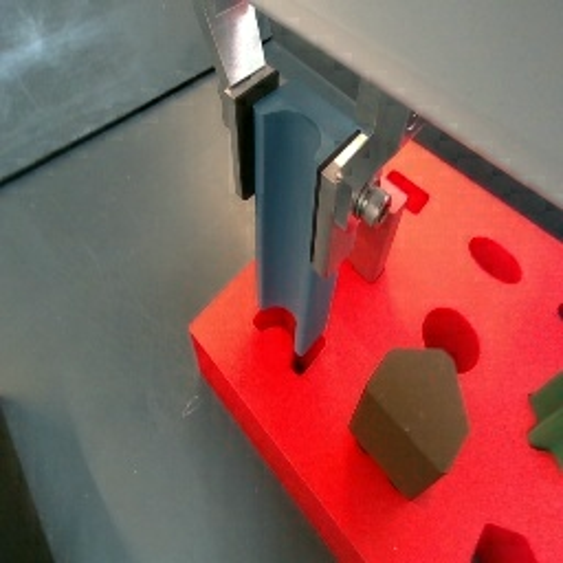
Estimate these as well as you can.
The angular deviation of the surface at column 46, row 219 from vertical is 90°.
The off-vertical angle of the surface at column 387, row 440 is 0°.
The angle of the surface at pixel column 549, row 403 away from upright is 1°.
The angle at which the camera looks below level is 54°.
